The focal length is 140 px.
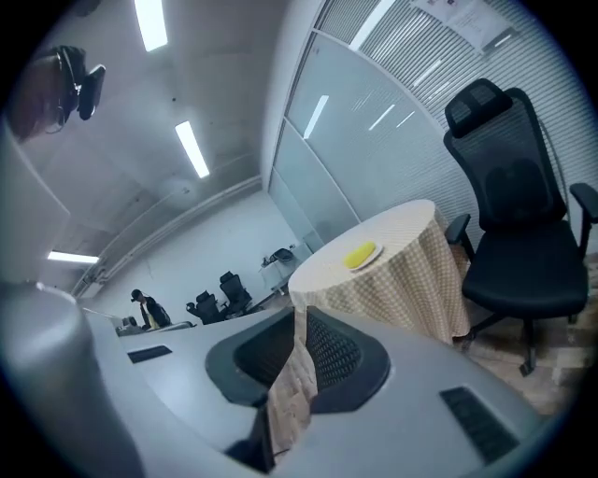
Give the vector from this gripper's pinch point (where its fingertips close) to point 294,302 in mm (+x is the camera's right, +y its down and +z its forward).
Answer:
(-21, 300, 630)

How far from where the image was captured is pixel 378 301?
1.422 feet

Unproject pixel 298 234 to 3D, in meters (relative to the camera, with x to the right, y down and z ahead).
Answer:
(-0.032, -0.076, 3.331)

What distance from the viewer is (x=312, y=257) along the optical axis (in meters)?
1.192

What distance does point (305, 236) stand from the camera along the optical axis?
306.9 cm

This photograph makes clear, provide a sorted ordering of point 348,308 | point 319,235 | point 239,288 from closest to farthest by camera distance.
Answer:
point 348,308 < point 319,235 < point 239,288

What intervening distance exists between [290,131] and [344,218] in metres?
1.378

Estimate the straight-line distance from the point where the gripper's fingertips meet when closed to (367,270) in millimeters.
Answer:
395

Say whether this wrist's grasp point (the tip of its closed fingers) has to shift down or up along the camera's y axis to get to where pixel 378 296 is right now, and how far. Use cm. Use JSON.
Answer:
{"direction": "down", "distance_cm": 14.7}

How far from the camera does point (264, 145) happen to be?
2.318 metres

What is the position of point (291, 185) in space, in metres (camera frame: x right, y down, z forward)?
(-0.155, -0.927, 2.387)

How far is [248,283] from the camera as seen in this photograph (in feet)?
10.134

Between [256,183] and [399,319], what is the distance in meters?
3.733

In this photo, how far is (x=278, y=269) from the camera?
291.3cm

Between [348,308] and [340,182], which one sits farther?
[340,182]

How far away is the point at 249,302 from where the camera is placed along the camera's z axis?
2.891 meters

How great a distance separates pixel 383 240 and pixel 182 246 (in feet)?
13.274

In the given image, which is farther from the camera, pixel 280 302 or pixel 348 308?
pixel 280 302

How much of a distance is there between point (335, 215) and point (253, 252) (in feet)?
7.276

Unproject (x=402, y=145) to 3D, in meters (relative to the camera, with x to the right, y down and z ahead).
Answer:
(0.728, -0.662, 0.767)

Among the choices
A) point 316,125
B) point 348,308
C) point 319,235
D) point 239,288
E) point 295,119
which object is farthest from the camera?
point 239,288

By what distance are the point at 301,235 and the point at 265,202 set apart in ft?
4.282

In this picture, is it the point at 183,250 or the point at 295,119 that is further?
the point at 183,250

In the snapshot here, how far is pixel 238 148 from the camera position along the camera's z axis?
9.098 feet

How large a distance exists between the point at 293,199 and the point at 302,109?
4.969ft

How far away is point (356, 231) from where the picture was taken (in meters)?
1.047

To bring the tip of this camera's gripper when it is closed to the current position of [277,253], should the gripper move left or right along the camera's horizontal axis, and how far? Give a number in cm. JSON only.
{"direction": "left", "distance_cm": 47.1}
